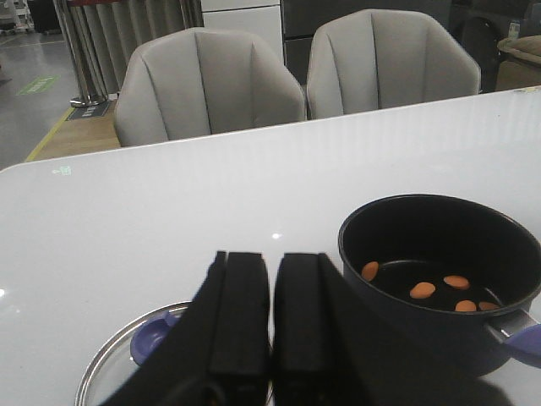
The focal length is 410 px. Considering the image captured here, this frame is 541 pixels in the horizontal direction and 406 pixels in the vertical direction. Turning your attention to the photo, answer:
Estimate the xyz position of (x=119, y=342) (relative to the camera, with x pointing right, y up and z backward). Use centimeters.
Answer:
(-15.0, -15.6, -41.4)

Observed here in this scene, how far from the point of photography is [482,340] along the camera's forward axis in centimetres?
30.9

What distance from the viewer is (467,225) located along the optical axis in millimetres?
421

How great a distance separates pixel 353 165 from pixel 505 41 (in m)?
1.536

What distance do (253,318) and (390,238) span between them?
0.400 m

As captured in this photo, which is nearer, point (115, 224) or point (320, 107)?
point (115, 224)

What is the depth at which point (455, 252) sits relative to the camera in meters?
0.441

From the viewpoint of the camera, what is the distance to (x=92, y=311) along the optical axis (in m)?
0.457

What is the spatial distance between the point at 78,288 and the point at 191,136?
711 millimetres

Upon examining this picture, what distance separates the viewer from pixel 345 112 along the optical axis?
1.197 metres

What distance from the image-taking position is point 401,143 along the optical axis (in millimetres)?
772

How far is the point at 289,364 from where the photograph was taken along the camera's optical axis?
0.255ft

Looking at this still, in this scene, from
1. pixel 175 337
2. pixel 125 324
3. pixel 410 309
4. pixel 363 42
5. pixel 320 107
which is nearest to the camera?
pixel 175 337

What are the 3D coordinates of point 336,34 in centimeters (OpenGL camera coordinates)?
(18.4, 42.1, -117.0)

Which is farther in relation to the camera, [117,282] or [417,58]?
[417,58]

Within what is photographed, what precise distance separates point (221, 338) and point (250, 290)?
0.055ft

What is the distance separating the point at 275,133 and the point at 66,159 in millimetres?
421

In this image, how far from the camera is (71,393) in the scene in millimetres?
370

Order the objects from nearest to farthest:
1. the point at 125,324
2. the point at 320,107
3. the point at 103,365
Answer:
the point at 103,365
the point at 125,324
the point at 320,107

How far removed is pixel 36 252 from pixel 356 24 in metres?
1.001

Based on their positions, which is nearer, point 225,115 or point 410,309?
point 410,309

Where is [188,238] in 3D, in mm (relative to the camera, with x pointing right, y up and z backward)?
(-112, -74, -563)

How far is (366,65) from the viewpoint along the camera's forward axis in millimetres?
1199
